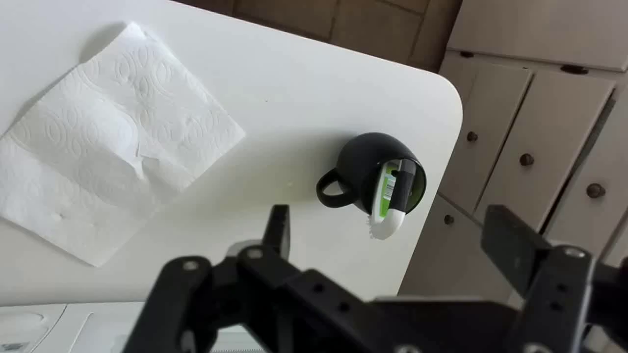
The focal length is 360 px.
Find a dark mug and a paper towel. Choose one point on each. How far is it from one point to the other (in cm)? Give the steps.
Dark mug: pixel (374, 148), depth ~ 44.9 cm
Paper towel: pixel (127, 130), depth ~ 42.7 cm
Offset in the image plane ~ 29.6 cm
Depth offset = 44.9 - 42.7 = 2.2 cm
Straight-line distance = sqrt(offset in the image plane**2 + depth offset**2) = sqrt(29.6**2 + 2.2**2) = 29.7 cm
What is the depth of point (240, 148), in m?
0.480
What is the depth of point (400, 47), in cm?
124.3
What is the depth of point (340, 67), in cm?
47.3
